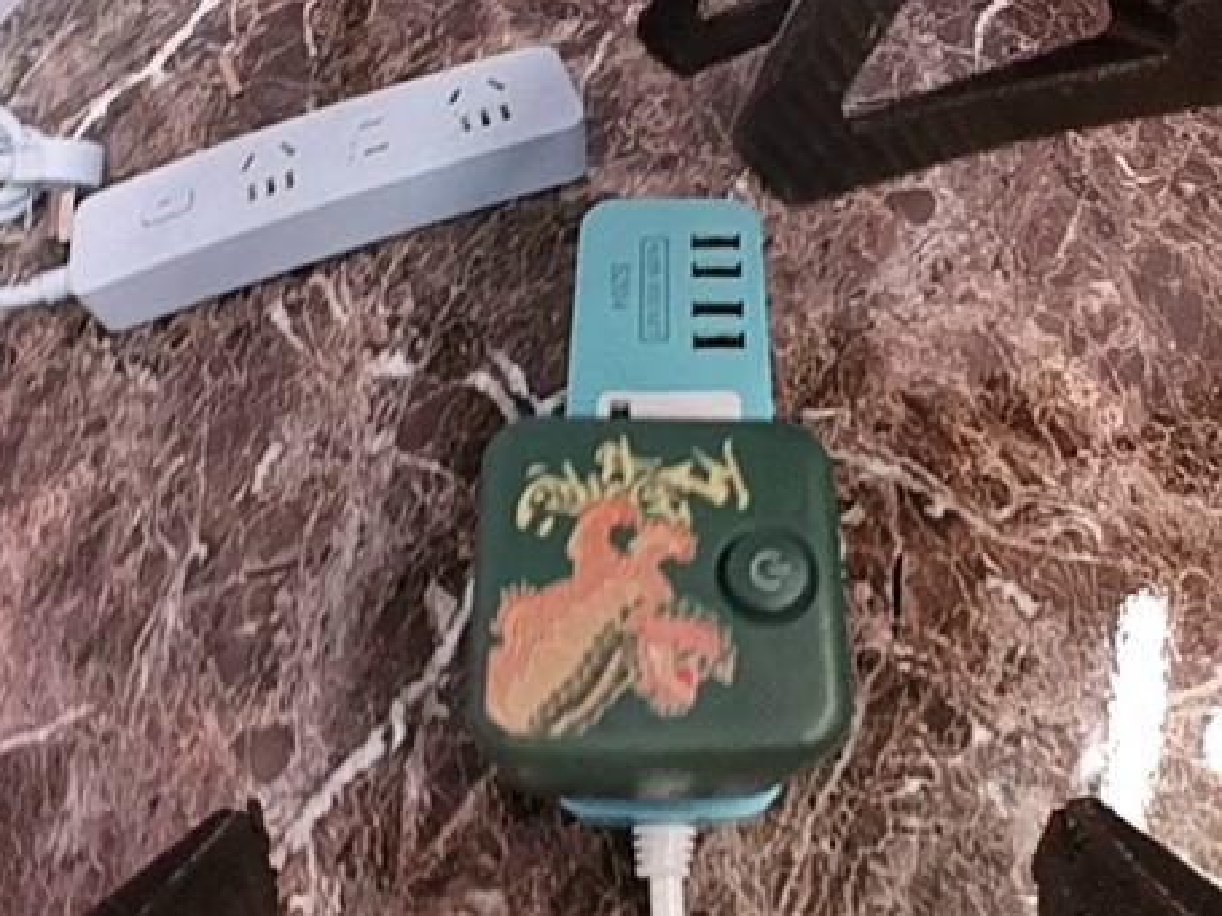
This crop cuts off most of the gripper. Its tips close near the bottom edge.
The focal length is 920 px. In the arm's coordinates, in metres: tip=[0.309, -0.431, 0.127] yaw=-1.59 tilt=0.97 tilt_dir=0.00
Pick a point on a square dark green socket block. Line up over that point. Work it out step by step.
Square dark green socket block: at (659, 616)
Spot straight below the gripper: (674, 885)
Offset right in the picture ≈ -0.001 m
Offset up in the picture ≈ 0.038 m
Picture right, in the arm's axes = (cos(yaw), sin(yaw)) = (cos(-1.59), sin(-1.59)) = (-0.019, -1.000)
Picture up, in the arm's axes = (-sin(yaw), cos(yaw)) = (1.000, -0.019)
Move = offset right · picture right + offset up · picture up = -0.001 · (-0.019, -1.000) + 0.038 · (1.000, -0.019) = (0.038, 0.000) m
Target = tip + move = (0.309, -0.431) + (0.038, 0.000) = (0.347, -0.431) m
Distance to move = √(0.038² + 0.000²) = 0.038 m
Already lined up (within 0.02 m)? 0.038 ≥ 0.02, so no
